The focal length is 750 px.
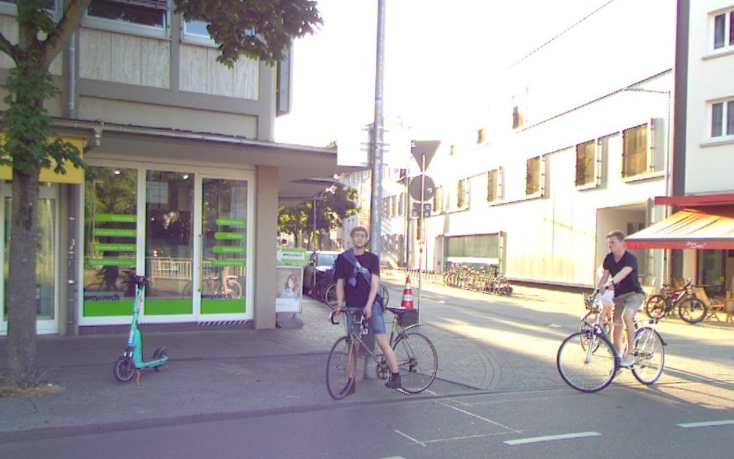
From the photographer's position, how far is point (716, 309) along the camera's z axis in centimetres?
2110

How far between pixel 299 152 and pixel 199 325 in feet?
11.9

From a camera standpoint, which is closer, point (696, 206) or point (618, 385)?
point (618, 385)

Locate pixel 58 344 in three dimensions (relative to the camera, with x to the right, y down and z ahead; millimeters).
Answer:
(-4687, 1677, 10950)

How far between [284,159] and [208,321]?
10.4 ft

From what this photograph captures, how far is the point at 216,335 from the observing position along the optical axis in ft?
41.4

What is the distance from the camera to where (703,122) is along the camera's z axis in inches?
1021

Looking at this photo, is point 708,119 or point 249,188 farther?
point 708,119

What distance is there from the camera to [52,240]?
40.2 ft

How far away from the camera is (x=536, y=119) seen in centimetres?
3847

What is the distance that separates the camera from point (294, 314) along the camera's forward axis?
662 inches

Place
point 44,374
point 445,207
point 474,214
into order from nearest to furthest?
1. point 44,374
2. point 474,214
3. point 445,207

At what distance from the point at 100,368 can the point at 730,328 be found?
1472 centimetres

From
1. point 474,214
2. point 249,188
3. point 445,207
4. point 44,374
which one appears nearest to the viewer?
point 44,374

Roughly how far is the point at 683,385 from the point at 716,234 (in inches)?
552

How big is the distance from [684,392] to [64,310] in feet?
30.4

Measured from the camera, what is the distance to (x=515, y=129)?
41343 millimetres

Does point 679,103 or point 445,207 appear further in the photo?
point 445,207

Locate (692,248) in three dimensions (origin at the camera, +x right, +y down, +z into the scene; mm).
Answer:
(10961, 647, 26086)

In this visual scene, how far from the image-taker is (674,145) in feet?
87.7

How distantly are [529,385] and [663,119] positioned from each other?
21.4 meters

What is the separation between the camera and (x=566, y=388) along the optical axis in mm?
8892

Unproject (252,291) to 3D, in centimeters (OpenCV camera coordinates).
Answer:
(-220, 113, 1407)
